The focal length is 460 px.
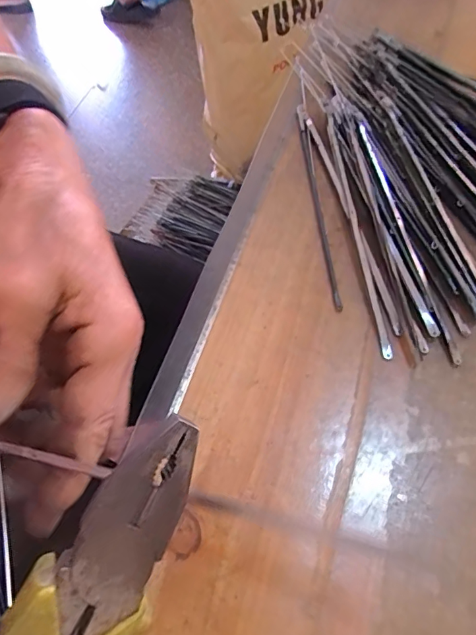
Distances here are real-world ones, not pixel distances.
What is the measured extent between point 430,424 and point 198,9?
79.4cm

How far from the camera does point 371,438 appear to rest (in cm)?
21.8

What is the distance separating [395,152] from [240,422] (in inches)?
8.15

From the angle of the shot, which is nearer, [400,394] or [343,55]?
[400,394]

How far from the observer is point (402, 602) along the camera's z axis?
18.2cm

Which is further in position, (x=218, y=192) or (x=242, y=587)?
(x=218, y=192)

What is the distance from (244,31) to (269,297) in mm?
689

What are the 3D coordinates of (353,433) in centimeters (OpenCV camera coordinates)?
(5.6, 5.6, 22.0)

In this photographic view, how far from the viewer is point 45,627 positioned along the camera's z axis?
0.109 m

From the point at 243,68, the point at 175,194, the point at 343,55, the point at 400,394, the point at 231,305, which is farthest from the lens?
the point at 175,194

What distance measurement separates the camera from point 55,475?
7.17 inches

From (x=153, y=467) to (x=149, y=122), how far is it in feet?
4.730

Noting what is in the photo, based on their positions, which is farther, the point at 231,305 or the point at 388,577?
the point at 231,305

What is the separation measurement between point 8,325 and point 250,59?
77.6 centimetres

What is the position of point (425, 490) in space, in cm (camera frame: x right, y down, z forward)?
(8.5, 7.8, 20.4)

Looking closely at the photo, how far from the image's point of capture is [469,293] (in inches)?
9.76

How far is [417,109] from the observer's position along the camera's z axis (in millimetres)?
323

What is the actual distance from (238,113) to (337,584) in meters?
0.868

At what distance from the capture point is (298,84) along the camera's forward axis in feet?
1.129

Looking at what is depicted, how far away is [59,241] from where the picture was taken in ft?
0.619

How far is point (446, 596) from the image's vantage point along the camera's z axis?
0.182 m

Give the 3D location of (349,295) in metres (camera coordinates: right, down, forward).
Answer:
(0.062, -0.013, 0.255)

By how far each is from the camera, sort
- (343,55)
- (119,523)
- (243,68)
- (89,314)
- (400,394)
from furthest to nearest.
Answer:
(243,68)
(343,55)
(400,394)
(89,314)
(119,523)
